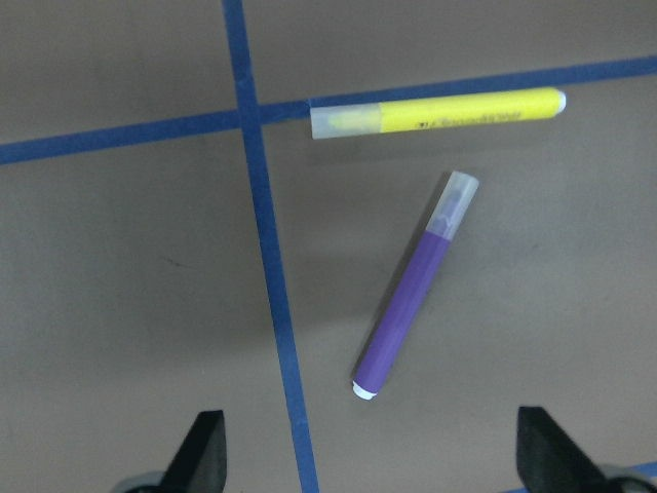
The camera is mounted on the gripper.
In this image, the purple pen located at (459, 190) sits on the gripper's right.
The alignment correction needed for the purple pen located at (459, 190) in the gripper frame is 4.9 centimeters right and 7.8 centimeters up.
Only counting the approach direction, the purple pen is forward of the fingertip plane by 7.7 centimeters.
